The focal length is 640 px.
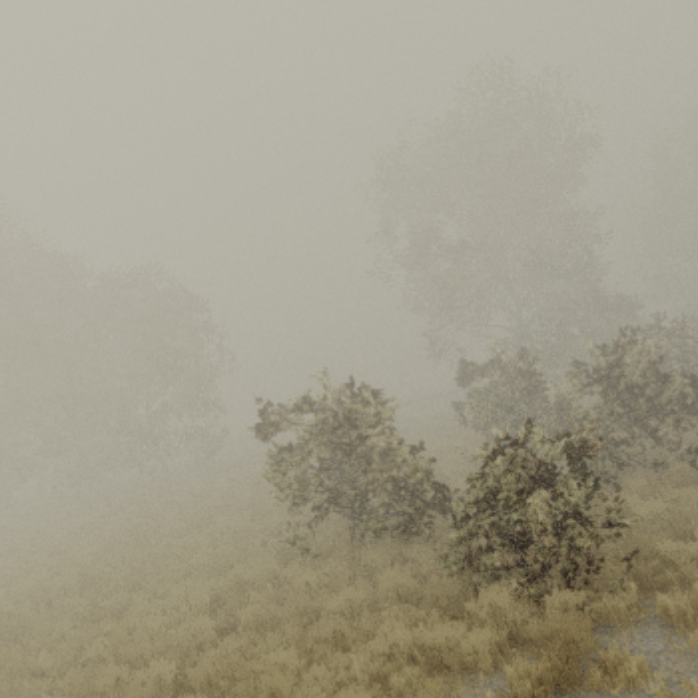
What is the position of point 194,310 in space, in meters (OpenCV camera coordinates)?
(-8.46, -2.05, 33.49)

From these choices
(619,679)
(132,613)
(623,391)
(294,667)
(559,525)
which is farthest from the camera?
(623,391)

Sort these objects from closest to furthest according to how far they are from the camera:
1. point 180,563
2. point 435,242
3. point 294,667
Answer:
point 294,667 < point 180,563 < point 435,242

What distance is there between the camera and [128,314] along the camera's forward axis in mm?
34167

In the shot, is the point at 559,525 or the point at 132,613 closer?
the point at 559,525

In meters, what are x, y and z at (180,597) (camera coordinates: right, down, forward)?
(-3.28, 4.78, 11.86)

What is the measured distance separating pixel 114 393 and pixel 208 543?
21.8 m

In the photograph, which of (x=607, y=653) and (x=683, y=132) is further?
(x=683, y=132)

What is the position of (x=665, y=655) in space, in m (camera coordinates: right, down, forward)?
(3.34, 3.32, 7.35)

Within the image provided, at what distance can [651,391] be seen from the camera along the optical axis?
49.8ft

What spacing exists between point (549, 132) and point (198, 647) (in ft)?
107

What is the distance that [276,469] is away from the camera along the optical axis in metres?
12.3

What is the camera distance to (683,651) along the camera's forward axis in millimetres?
7381

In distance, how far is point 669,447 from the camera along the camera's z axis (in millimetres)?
16669

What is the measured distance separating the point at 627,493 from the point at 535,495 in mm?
4827

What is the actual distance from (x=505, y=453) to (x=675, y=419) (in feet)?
25.3

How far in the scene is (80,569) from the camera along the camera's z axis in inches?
627

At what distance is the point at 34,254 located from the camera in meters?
31.3

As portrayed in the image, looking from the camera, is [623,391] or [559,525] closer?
[559,525]
